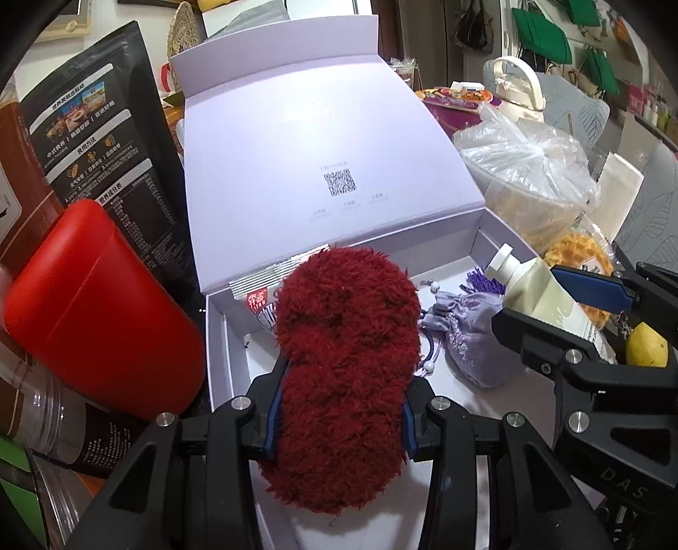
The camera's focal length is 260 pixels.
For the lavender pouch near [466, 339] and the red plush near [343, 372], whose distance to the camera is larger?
The lavender pouch.
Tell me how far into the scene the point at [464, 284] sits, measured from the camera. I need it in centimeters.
Maybe 19.9 cm.
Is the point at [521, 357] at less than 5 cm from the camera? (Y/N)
N.
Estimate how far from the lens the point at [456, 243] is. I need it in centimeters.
About 19.7 cm.
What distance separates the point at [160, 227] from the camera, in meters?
About 0.178 m from the camera.
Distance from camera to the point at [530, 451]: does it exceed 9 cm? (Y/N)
N.
